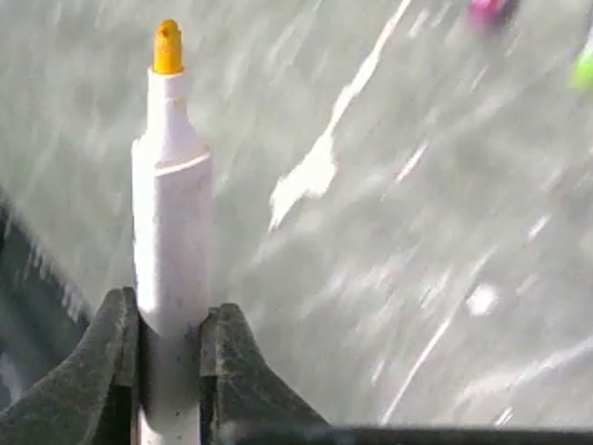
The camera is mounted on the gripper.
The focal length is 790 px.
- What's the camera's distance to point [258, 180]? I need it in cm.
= 31.7
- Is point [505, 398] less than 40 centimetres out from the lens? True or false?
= True
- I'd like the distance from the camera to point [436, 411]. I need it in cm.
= 26.9
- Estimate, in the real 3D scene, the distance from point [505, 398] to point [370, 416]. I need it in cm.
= 5.0
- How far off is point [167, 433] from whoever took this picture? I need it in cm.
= 13.0
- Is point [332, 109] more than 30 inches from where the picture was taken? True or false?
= False
